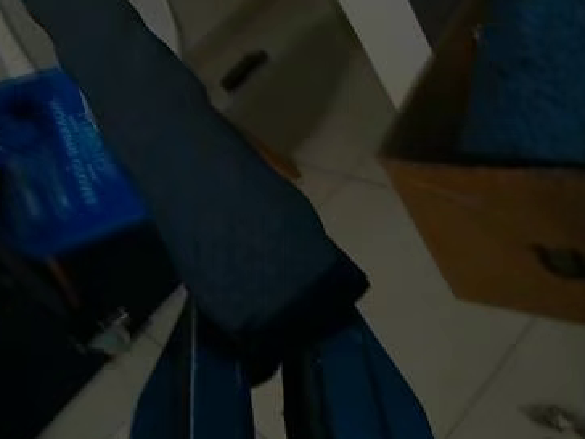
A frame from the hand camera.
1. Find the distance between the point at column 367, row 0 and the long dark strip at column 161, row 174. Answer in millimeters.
981
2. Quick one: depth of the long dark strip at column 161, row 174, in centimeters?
9.7
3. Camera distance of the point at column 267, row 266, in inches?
3.3
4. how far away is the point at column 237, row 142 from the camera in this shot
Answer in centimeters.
9.8
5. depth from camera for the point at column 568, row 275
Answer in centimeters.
54.5
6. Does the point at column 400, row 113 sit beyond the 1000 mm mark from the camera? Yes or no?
no
